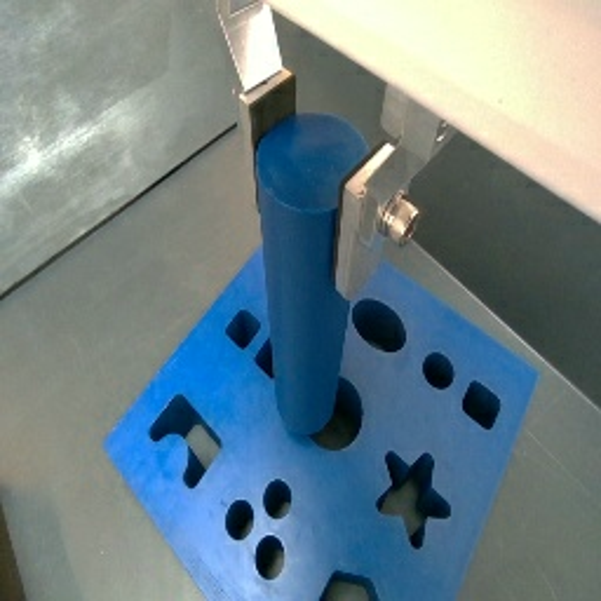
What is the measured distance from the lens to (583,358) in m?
0.30

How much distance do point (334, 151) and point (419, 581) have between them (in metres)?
0.20

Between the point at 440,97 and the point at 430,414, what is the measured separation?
0.22 m

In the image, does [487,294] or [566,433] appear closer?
[566,433]

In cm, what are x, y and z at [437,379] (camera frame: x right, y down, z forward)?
(11.6, 4.7, 29.3)

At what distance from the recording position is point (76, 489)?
11.93 inches

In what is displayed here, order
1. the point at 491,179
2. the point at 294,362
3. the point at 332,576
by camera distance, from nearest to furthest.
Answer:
the point at 294,362 < the point at 332,576 < the point at 491,179

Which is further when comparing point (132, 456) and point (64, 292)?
point (64, 292)

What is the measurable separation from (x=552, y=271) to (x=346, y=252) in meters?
0.26

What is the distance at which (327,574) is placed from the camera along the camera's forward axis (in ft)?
0.72

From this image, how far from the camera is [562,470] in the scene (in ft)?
0.92

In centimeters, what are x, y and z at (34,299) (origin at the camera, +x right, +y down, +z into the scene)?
(-28.1, -0.1, 39.3)

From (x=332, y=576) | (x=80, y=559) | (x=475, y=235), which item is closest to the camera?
(x=332, y=576)

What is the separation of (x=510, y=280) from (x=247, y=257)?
25.4 centimetres

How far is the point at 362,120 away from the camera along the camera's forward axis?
1.306 ft

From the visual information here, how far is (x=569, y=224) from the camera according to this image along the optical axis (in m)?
0.27

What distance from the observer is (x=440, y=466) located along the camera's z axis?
24.2 cm

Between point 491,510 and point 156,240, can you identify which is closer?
point 491,510

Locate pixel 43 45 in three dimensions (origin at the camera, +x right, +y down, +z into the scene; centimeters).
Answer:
(-27.8, -21.2, 40.3)

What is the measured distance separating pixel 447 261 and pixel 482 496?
184 mm

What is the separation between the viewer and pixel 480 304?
0.35m

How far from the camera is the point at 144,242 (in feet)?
1.36

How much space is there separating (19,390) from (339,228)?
1.206 feet
